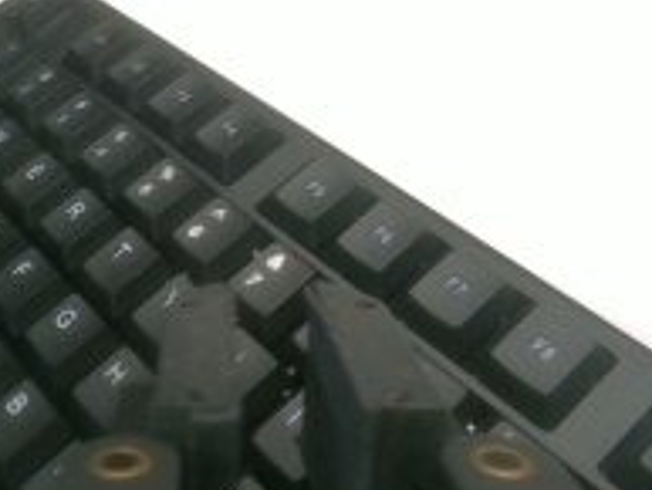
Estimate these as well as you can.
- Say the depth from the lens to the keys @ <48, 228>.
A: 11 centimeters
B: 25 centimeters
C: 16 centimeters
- C
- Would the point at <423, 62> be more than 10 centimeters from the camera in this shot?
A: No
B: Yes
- B
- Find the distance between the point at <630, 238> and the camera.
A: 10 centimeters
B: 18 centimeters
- B
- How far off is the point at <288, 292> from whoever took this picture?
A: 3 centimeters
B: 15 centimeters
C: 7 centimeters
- B
